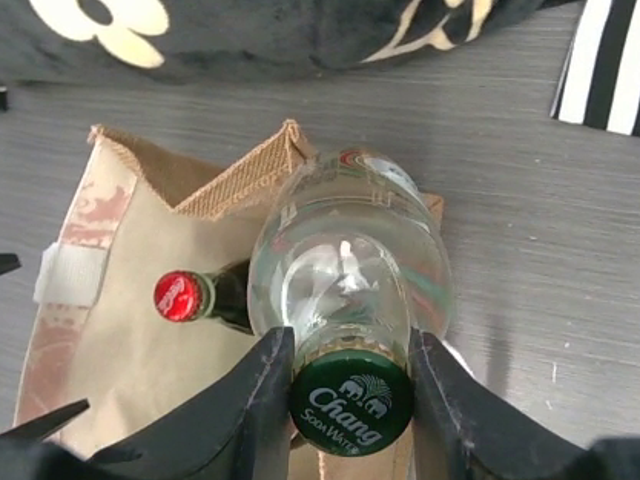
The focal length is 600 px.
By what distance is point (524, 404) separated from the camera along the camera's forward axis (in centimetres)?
47.9

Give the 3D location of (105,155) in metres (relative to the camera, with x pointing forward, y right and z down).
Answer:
(0.339, -0.117, -0.046)

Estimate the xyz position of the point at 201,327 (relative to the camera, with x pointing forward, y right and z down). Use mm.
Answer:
(468, -90, 68)

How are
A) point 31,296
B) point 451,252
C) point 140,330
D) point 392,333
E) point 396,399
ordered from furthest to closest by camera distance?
point 31,296, point 451,252, point 140,330, point 392,333, point 396,399

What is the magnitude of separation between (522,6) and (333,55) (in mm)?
159

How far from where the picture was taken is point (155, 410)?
441mm

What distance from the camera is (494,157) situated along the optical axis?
1.650 feet

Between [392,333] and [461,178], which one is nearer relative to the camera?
[392,333]

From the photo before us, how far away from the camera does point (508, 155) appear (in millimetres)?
498

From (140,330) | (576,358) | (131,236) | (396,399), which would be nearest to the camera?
(396,399)

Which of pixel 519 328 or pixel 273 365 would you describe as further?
pixel 519 328

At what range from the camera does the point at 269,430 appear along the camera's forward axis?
8.3 cm

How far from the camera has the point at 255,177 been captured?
29.8 cm

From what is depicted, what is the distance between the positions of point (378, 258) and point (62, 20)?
1.231 ft

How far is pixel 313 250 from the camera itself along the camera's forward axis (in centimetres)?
16.6

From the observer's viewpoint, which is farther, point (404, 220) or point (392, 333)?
point (404, 220)

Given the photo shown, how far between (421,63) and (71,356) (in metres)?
0.37

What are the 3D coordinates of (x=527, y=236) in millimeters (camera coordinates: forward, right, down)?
(488, 171, -3)

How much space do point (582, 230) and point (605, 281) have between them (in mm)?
44

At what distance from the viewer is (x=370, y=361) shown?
0.375ft

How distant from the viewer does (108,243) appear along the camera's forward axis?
14.34 inches

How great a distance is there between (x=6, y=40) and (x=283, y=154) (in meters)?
0.33

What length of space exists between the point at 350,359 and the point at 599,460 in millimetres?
83
